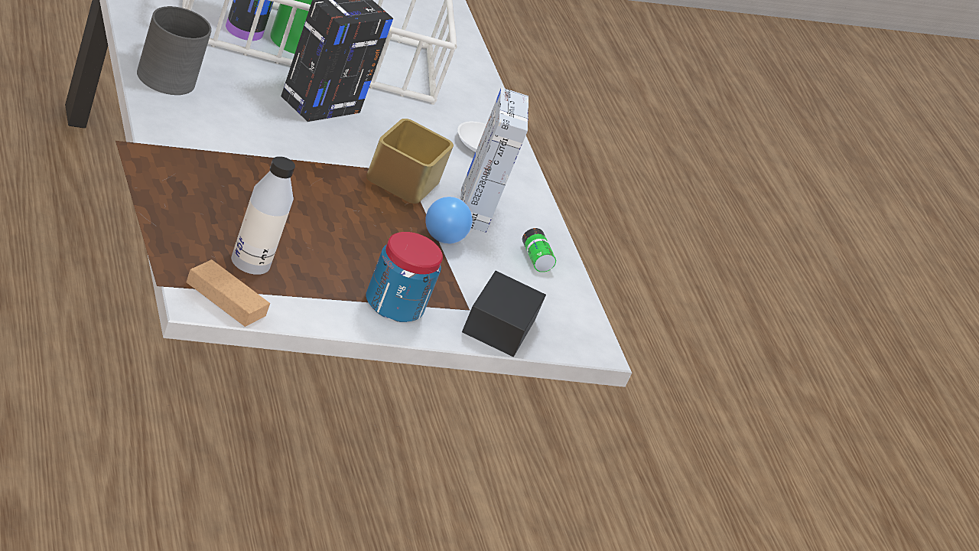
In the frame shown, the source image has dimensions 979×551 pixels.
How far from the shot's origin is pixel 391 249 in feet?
8.74

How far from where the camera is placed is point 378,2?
3285 millimetres

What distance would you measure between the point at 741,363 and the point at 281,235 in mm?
2171

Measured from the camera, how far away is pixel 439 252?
269.4cm

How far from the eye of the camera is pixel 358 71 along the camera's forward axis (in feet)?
9.97

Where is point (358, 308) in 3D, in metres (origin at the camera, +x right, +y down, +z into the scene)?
(-0.172, 0.044, 2.702)

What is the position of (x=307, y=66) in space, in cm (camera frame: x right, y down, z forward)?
(-26.5, -30.4, 301.2)

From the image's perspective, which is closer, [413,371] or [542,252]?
[542,252]

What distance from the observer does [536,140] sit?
516.9cm

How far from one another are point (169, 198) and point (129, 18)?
46.1cm

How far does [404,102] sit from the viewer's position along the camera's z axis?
318.0 cm

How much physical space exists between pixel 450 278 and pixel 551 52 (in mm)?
2830

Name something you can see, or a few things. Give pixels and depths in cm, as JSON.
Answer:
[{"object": "box", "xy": [228, 292], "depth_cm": 259.6}, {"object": "battery", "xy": [538, 249], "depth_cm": 291.0}]

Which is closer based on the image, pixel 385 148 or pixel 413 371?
pixel 385 148

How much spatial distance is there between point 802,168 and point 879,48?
0.98m

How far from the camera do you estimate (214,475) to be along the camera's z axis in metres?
3.77

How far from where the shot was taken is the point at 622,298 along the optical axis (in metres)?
4.71
